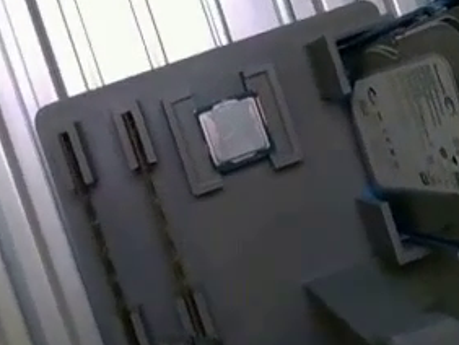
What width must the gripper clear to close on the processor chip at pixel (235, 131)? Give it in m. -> 0.033 m
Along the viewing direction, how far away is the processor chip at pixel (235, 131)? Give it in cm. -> 35.1 cm
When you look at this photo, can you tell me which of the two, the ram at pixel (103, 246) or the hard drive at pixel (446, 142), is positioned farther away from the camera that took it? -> the ram
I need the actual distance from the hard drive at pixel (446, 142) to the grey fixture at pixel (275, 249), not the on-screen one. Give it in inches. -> 4.9 in
